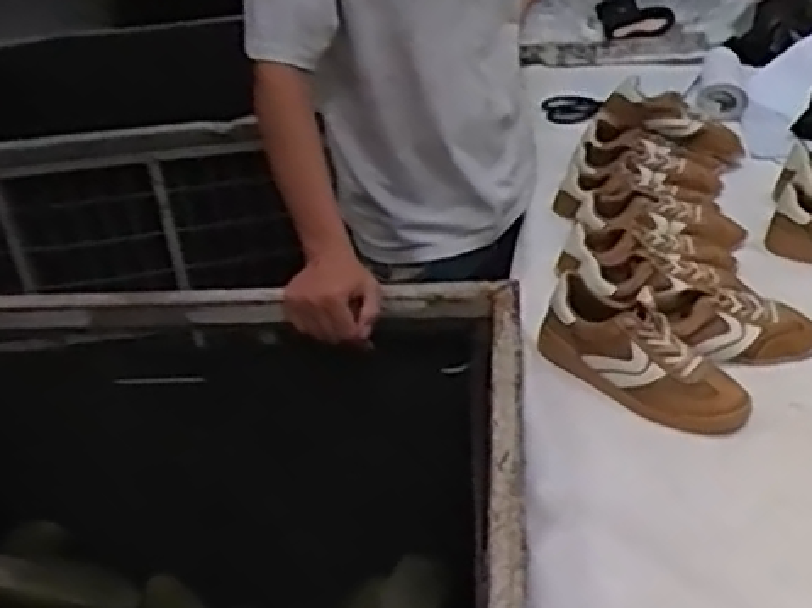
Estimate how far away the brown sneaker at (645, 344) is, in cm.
106.2
